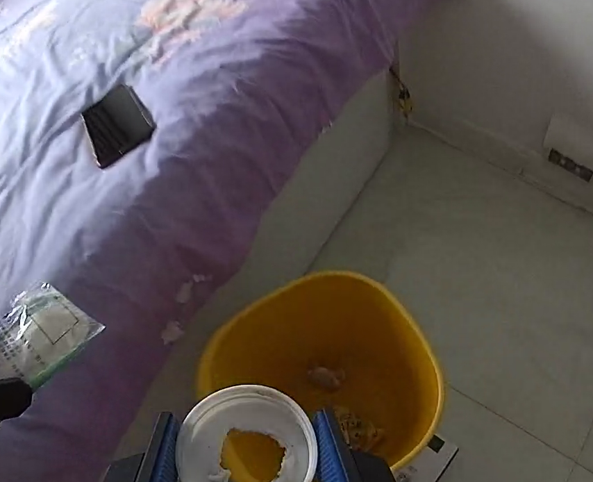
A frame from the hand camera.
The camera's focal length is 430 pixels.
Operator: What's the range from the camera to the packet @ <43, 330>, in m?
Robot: about 0.148 m
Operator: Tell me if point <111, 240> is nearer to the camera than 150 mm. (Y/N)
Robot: N
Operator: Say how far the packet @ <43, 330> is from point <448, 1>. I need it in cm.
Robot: about 83.0 cm
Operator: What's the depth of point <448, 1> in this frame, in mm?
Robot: about 684 mm
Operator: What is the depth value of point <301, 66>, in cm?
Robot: about 48.8 cm
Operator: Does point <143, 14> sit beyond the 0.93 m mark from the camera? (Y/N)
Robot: N
